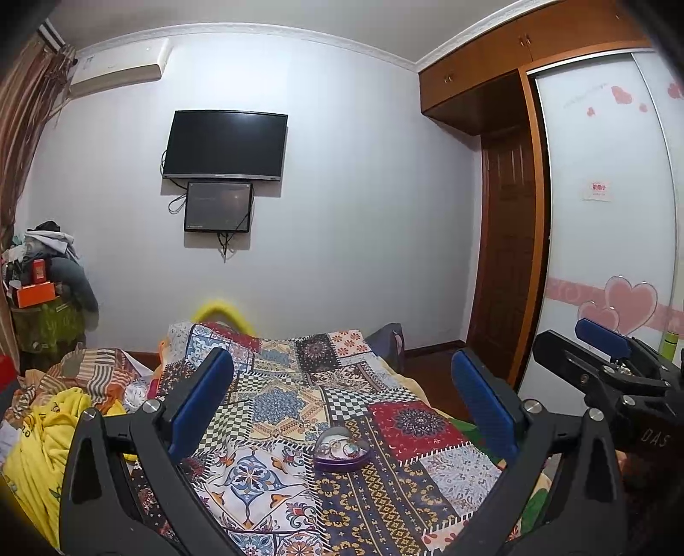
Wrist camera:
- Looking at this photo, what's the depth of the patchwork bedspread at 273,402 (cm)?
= 52.8
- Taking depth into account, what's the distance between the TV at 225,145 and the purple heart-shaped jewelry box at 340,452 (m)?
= 1.533
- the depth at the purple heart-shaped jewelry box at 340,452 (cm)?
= 38.4
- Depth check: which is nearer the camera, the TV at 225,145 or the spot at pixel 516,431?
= spot at pixel 516,431
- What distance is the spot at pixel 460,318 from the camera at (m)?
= 2.240
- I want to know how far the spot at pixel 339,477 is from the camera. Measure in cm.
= 34.0
